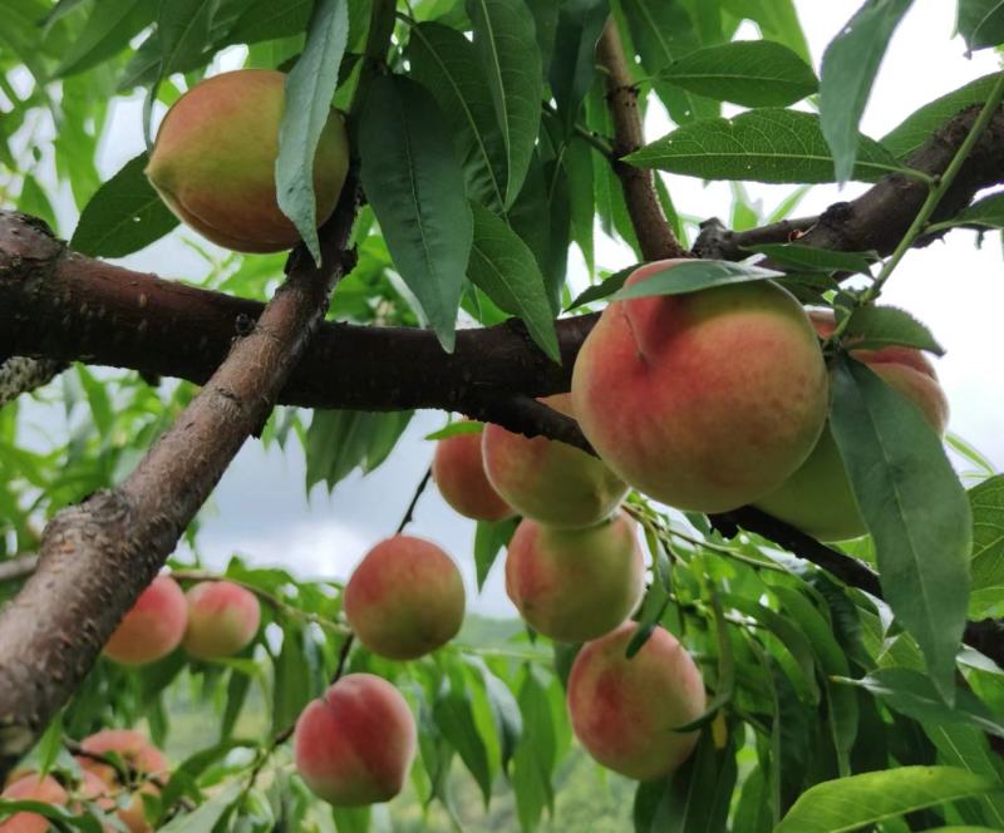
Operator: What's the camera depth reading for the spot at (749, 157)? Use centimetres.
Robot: 53.6
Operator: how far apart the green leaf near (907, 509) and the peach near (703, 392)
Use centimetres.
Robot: 6.8
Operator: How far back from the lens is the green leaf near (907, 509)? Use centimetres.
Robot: 45.6
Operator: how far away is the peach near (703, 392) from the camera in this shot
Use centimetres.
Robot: 48.5
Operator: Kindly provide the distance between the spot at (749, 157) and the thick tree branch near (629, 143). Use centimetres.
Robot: 18.7
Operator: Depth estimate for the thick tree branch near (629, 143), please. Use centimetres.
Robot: 71.8
